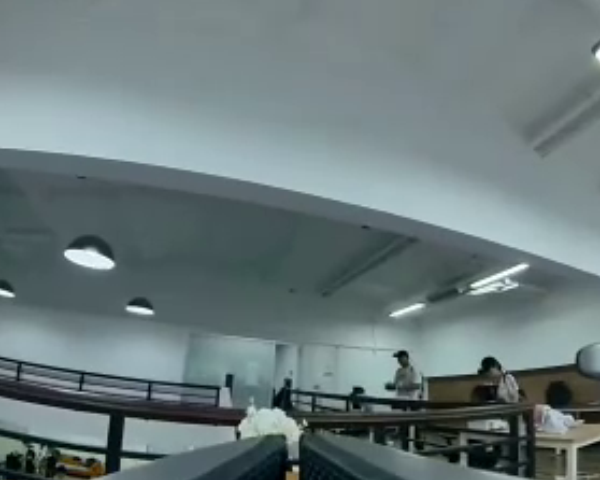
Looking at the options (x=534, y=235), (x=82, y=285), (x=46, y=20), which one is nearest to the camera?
(x=46, y=20)

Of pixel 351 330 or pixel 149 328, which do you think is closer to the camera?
pixel 149 328

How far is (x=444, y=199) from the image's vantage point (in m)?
2.195

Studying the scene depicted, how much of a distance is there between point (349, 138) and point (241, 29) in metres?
1.218

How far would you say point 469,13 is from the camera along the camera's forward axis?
2.251 m

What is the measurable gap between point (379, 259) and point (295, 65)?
3.897m

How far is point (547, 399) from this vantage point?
440.9cm

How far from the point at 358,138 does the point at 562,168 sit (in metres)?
2.753

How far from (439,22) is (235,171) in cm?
214.2

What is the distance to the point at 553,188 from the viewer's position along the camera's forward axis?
9.553 ft

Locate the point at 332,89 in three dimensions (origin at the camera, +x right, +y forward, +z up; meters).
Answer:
(0.236, 2.308, 1.104)

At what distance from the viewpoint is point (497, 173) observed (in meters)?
2.611

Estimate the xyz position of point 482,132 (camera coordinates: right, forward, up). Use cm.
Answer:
(167.8, 277.8, 102.4)

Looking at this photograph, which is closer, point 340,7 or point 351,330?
point 340,7

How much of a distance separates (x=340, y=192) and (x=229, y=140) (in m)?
0.706

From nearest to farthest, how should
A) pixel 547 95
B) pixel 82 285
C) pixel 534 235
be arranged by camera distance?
pixel 534 235 → pixel 547 95 → pixel 82 285

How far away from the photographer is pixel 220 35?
2.196 meters

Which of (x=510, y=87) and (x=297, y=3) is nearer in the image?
(x=297, y=3)

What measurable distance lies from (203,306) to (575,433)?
599.3 centimetres

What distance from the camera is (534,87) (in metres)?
2.688

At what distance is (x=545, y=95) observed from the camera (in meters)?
2.743

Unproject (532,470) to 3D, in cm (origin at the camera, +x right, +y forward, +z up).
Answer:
(160.0, 160.4, -150.2)

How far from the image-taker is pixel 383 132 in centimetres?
228.8
